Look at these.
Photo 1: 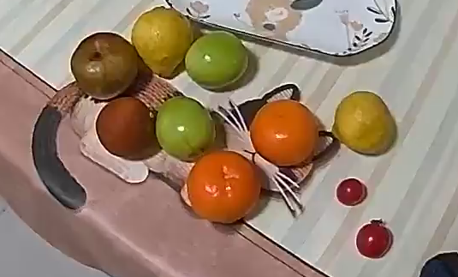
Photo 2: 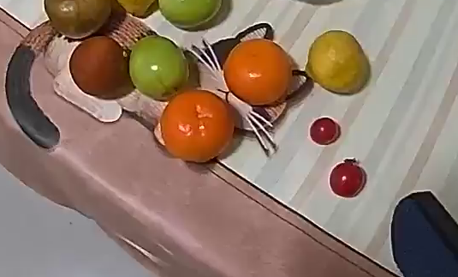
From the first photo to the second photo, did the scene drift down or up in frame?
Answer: up
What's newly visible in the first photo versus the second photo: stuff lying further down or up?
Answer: up
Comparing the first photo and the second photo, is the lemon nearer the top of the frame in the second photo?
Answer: yes
